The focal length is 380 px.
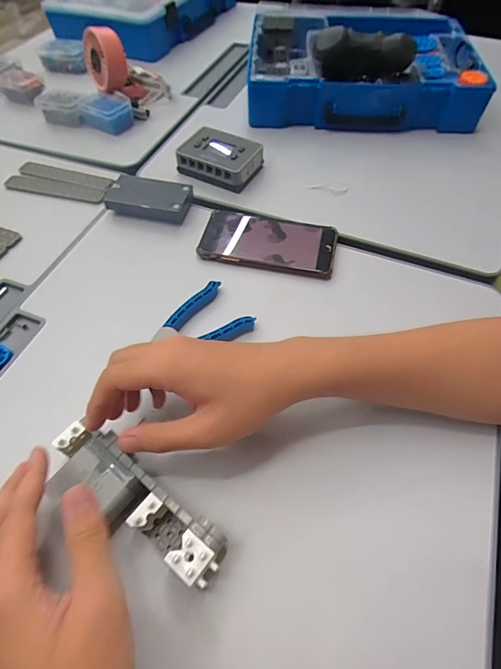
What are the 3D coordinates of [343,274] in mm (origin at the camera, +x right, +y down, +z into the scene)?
(108, -70, 446)

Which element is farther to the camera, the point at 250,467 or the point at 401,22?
the point at 401,22

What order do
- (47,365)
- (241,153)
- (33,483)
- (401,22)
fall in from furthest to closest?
(401,22)
(241,153)
(47,365)
(33,483)

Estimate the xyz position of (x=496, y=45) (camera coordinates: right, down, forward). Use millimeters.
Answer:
(487, -572, 756)

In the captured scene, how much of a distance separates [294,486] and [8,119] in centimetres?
76.6

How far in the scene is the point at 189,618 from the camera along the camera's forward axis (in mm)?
263

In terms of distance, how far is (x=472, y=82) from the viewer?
1.812 ft

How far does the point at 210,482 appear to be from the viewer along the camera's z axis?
31.6 centimetres

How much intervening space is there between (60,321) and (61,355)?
0.038 m

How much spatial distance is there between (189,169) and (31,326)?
29.0 centimetres

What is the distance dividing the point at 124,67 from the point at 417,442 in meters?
0.656

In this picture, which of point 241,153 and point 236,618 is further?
point 241,153

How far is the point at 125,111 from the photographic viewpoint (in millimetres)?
587

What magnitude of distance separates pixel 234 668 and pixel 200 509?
0.100 metres

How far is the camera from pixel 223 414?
266 millimetres

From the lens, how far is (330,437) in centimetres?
33.8

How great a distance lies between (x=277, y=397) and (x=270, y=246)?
23.0 cm

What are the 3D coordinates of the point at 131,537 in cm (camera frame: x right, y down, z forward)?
(-9.0, 15.3, 28.8)

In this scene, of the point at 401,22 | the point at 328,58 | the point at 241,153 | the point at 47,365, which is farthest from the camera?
the point at 401,22

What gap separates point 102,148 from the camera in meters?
0.618

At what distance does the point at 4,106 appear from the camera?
67.6cm

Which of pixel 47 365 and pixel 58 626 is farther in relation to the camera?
pixel 47 365

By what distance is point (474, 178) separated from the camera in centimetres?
61.0
